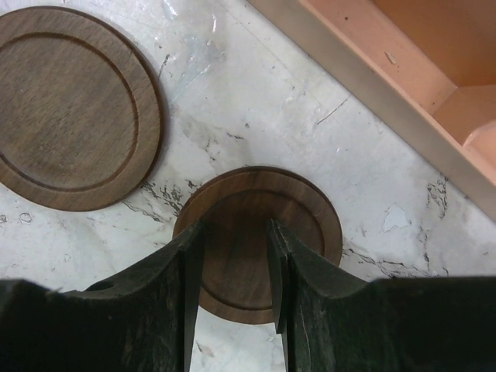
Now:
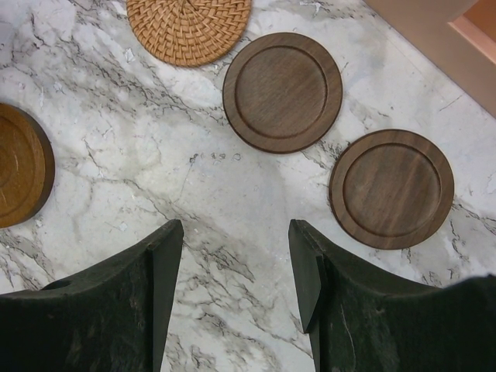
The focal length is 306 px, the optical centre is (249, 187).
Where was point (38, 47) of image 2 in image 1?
out of view
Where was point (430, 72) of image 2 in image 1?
[299, 65]
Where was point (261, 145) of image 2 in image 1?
[51, 203]
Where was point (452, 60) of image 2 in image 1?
[322, 51]
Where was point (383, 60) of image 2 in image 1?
[225, 49]
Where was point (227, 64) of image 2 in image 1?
out of view
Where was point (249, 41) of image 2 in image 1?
out of view
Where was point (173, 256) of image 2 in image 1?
on the gripper
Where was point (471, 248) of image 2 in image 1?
hidden
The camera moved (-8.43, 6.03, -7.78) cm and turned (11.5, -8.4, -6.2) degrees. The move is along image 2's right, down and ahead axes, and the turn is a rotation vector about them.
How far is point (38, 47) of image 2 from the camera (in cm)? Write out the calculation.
In image 1: out of view, so can't triangulate
Estimated depth: about 25.4 cm
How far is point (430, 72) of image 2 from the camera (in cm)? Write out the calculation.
In image 1: (299, 65)
Lens distortion: small
Without the rotation = (299, 65) rotated by (-11.5, 8.4, 6.2) degrees = (352, 137)
Disparity in x = 352 - 430 = -78 px
Pixels from centre = 352 - 249 = 103 px
Depth = (focal length * move right - pixels from centre * move ahead) / disparity = (306 * (-8.43) - 103 * (-7.78)) / (-78) = (-2579.58 - (-801.34)) / (-78) = -1778.24 / (-78) = 22.8 cm
